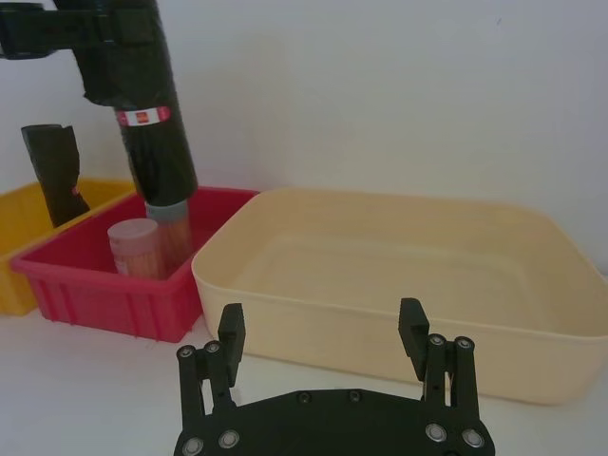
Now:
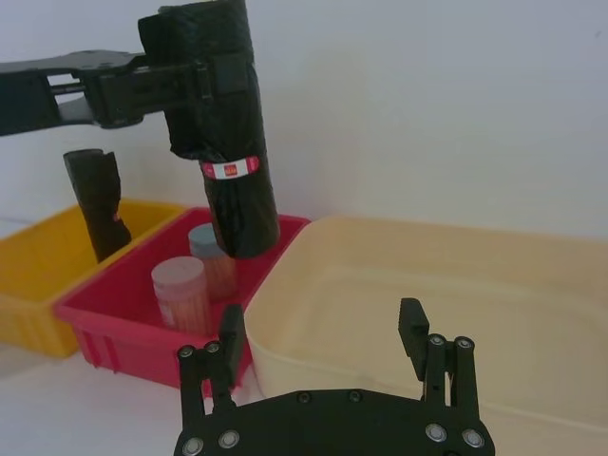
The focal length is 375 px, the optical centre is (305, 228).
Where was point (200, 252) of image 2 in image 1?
[156, 216]
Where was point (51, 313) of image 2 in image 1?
[8, 267]
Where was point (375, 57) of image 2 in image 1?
[315, 40]
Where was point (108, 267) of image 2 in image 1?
[66, 230]
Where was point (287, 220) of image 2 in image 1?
[237, 193]
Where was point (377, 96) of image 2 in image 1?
[318, 76]
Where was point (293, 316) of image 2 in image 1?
[242, 274]
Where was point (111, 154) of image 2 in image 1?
[69, 128]
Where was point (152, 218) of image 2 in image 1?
[111, 194]
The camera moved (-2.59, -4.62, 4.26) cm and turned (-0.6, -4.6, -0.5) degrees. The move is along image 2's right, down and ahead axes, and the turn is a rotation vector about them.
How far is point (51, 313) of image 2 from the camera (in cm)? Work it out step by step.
Same point in image 1: (8, 267)
Lens distortion: small
Without the rotation = (8, 267) rotated by (0.6, 4.6, 0.5) degrees = (54, 259)
Parallax in y = 259 − 313 = -54 px
Pixels from centre = 259 − 228 = 31 px
Depth = (focal length × move down − pixels from centre × move ahead) / parallax = (375 × (-4.62) − 31 × 4.26) / (-54) = (-1732.5 − 132.06) / (-54) = -1864.56 / (-54) = 34.5 cm
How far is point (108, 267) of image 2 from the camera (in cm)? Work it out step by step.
Same point in image 1: (66, 230)
Lens distortion: small
Without the rotation = (66, 230) rotated by (0.6, 4.6, 0.5) degrees = (106, 224)
Parallax in y = 224 − 267 = -43 px
Pixels from centre = 224 − 228 = -4 px
Depth = (focal length × move down − pixels from centre × move ahead) / parallax = (375 × (-4.62) − (-4) × 4.26) / (-43) = (-1732.5 − (-17.04)) / (-43) = -1715.46 / (-43) = 39.9 cm
